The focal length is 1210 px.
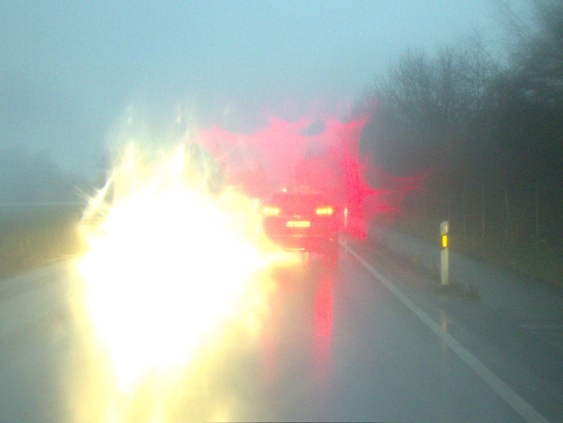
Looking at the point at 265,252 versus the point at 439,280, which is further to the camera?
the point at 265,252

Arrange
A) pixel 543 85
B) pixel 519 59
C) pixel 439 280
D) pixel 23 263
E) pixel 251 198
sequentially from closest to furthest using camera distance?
pixel 439 280 < pixel 251 198 < pixel 23 263 < pixel 543 85 < pixel 519 59

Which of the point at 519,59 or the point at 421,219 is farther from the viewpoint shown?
the point at 519,59

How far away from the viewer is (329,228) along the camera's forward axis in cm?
2451

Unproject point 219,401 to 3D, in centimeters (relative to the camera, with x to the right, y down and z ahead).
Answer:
(-45, 137, 877)

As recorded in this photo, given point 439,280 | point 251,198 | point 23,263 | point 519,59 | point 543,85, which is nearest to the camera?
point 439,280

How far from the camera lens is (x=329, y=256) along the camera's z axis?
24.5 m

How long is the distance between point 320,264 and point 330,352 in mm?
1767

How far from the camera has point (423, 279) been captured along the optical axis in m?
20.1

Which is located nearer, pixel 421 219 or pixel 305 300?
pixel 421 219

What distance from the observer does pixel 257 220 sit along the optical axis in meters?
24.6

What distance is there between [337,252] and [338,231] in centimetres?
43

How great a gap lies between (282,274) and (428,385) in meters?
15.0

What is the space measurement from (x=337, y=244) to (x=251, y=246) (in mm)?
1764

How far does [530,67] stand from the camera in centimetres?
3332

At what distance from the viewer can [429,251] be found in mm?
20134

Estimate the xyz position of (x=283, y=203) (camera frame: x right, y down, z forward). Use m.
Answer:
(0.05, -0.17, 24.60)

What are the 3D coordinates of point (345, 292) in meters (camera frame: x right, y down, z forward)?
(1.30, 1.62, 24.38)

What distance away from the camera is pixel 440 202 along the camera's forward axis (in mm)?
20135

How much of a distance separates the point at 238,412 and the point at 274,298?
16237mm

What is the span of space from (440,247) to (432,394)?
11.1 m

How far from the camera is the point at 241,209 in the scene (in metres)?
24.6

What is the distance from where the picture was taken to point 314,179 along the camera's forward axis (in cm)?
2452
